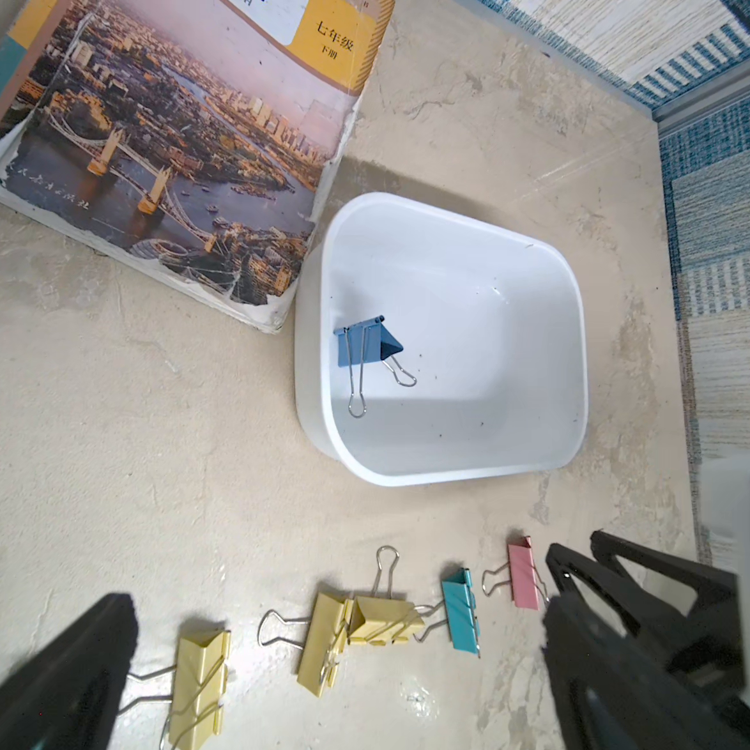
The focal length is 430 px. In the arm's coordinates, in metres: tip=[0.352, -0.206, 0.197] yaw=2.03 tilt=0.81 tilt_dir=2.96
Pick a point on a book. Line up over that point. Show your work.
Book: at (153, 123)
Spot straight below the gripper: (177, 509)
Offset right in the image ≈ -0.028 m
Offset up in the image ≈ 0.199 m
Image right, in the arm's axes = (cos(yaw), sin(yaw)) = (cos(2.03), sin(2.03)) = (-0.443, 0.896)
Image up, in the arm's axes = (-sin(yaw), cos(yaw)) = (-0.896, -0.443)
Move = offset right × image right + offset up × image up = -0.028 × (-0.443, 0.896) + 0.199 × (-0.896, -0.443) = (-0.166, -0.113) m
Target = tip + move = (0.352, -0.206) + (-0.166, -0.113) = (0.186, -0.319) m
Distance to move = √((-0.166)² + (-0.113)²) = 0.201 m
Lined up before the move (within 0.02 m)? 0.201 ≥ 0.02, so no
